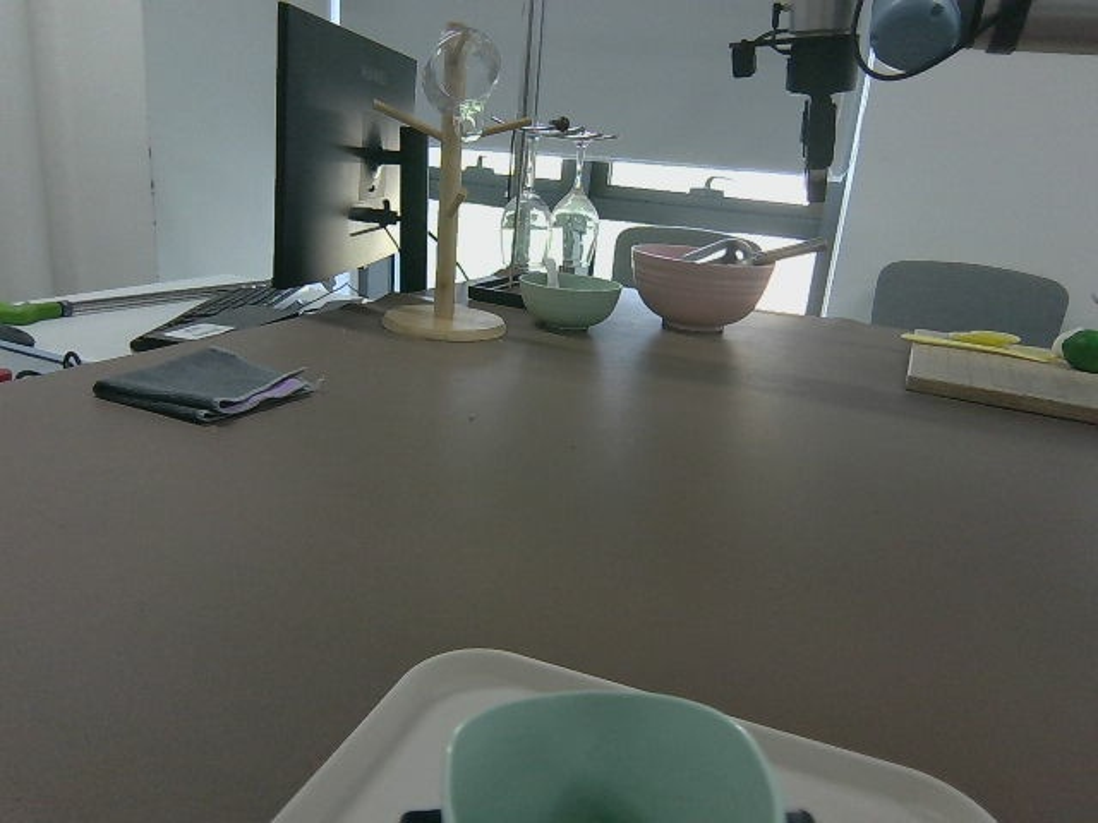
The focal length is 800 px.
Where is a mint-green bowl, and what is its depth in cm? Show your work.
Pixel: (585, 300)
Endpoints: (524, 301), (616, 301)
Size in the image = 616 - 524 = 92 px
Actual size ~ 11.7 cm
Depth = focal length * actual size / size in the image = 800 * 11.7 / 92 = 101.7 cm
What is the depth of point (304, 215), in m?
0.990
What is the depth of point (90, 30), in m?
2.104
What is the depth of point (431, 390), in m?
0.724
